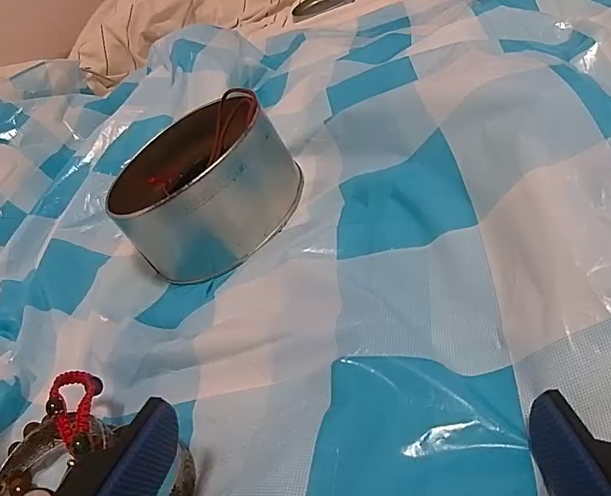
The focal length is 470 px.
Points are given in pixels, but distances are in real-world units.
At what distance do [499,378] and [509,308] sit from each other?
0.079 feet

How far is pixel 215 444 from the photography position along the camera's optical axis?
0.139 meters

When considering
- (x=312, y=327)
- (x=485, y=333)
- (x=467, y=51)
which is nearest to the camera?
(x=485, y=333)

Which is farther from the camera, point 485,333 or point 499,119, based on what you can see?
point 499,119

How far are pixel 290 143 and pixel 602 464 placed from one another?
9.48 inches

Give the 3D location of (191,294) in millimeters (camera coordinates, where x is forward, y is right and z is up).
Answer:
(222, -55, -22)

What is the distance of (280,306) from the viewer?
0.173 meters

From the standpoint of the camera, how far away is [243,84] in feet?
1.259

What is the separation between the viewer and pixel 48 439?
16.9 centimetres

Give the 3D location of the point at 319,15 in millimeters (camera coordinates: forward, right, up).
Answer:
(593, 13, 318)

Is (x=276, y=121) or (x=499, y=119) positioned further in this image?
(x=276, y=121)

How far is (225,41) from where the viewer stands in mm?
412

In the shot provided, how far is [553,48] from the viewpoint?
0.762 feet

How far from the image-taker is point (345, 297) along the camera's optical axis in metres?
0.162

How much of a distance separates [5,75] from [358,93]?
1.758 ft

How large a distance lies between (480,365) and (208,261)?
0.473 feet

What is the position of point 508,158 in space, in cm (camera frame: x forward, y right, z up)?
(15.7, 7.2, 3.3)

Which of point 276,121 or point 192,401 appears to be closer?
point 192,401

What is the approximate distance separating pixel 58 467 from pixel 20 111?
47.0 centimetres

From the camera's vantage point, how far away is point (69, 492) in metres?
0.071

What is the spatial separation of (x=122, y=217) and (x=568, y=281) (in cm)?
19.0

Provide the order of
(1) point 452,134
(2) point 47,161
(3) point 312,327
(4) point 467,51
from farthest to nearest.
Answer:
1. (2) point 47,161
2. (4) point 467,51
3. (1) point 452,134
4. (3) point 312,327

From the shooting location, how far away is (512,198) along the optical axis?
0.149 m
